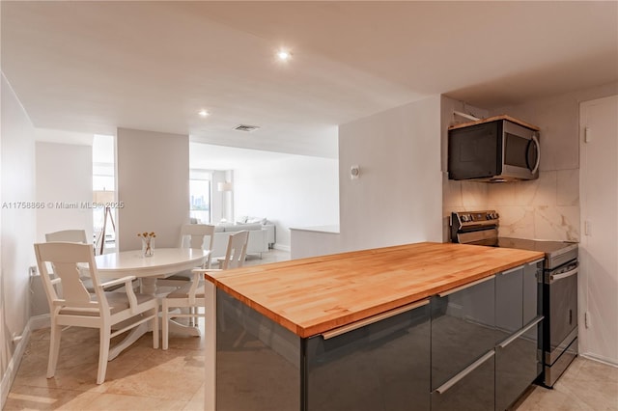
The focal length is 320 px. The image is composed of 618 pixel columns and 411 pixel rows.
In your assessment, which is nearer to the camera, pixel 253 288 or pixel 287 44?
pixel 253 288

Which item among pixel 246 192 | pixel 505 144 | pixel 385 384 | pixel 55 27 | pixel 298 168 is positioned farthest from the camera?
pixel 246 192

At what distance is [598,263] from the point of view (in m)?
2.48

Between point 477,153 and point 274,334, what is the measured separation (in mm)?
2204

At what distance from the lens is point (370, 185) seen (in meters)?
3.40

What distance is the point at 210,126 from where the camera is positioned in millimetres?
3705

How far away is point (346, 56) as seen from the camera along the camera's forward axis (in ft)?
6.36

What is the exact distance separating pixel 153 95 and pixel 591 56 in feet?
10.2

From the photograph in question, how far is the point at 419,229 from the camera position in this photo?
290 cm

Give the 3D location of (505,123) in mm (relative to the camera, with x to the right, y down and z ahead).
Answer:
(1448, -601, 2338)

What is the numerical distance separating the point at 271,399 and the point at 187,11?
1668 mm

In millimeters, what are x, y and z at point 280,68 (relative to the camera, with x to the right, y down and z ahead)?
(-189, -912, 2102)

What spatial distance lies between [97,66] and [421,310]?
7.80 ft

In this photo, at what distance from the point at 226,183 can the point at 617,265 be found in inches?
342

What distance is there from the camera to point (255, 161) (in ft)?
29.2

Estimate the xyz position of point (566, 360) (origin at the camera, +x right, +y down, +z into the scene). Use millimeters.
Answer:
(1911, 1151, 2355)

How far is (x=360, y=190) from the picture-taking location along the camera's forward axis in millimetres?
3529

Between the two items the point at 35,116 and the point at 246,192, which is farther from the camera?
the point at 246,192

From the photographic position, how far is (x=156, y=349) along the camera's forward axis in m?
2.75

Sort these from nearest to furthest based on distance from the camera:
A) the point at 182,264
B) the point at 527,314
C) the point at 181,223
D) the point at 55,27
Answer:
the point at 55,27, the point at 527,314, the point at 182,264, the point at 181,223

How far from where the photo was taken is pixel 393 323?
1.17 m

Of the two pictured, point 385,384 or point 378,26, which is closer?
point 385,384

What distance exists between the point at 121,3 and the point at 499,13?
174cm
